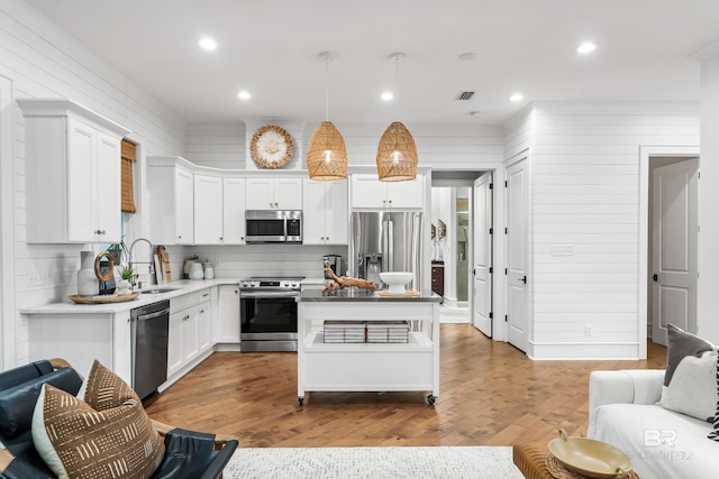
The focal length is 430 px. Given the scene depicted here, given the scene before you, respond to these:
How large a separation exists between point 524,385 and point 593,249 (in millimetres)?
1998

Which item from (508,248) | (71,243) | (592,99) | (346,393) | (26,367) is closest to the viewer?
(26,367)

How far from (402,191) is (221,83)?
2.54 metres

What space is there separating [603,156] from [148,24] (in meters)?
4.93

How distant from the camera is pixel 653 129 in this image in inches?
200

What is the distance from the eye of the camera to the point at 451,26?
3.34 metres

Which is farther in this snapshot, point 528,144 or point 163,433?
point 528,144

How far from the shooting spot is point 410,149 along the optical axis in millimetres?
3533

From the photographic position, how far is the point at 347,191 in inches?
226

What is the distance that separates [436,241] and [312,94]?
220 inches

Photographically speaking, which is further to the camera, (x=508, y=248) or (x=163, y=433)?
(x=508, y=248)

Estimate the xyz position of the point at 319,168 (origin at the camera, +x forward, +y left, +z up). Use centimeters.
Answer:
(348, 32, 58)

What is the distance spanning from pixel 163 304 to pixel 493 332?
4.44 metres

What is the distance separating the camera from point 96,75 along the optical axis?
3857mm

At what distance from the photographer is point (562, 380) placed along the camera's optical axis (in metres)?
4.30

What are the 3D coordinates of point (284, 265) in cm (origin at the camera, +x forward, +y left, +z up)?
(612, 107, -37)

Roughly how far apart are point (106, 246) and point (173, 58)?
6.19 ft

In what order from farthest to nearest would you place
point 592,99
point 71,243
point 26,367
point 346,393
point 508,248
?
point 508,248, point 592,99, point 346,393, point 71,243, point 26,367

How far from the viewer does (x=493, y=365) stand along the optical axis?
16.0 ft

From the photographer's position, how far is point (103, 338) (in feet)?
10.2

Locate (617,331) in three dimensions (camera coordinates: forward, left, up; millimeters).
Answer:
(5078, -3063, -1095)

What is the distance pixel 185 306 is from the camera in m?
4.50

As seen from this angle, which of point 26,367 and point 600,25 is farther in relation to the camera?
point 600,25
